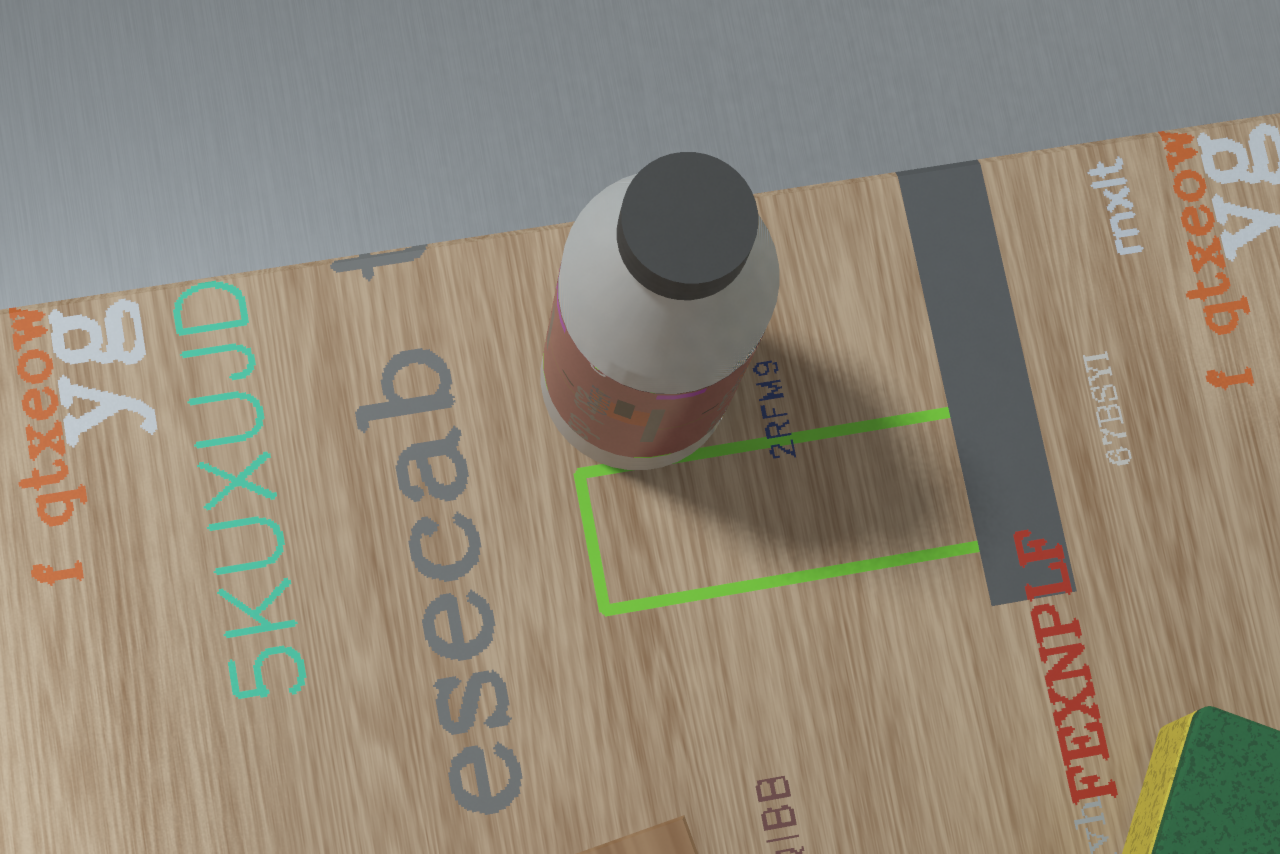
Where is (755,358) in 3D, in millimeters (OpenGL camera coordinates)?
(31, 18, -726)

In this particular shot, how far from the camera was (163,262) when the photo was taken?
5.361ft

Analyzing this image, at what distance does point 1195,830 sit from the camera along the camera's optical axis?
2.191 ft

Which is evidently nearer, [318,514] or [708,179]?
[708,179]

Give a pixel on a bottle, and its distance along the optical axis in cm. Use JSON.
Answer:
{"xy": [657, 311], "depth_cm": 60.5}

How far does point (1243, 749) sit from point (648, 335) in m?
0.189

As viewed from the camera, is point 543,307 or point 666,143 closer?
point 543,307

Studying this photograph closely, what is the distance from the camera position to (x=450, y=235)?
1.654 m

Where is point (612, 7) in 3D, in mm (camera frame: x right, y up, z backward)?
(-17, 263, -1697)

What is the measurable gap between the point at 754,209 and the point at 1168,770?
0.196 meters

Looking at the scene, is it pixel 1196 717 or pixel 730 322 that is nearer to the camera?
pixel 730 322

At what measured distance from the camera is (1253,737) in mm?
675

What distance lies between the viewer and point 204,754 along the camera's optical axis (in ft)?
2.260

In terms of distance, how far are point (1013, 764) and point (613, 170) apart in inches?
39.50

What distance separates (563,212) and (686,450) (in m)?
0.967

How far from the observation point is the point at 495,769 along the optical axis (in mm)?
694

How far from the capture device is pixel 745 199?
0.590m

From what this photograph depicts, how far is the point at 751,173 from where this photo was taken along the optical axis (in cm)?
168.0
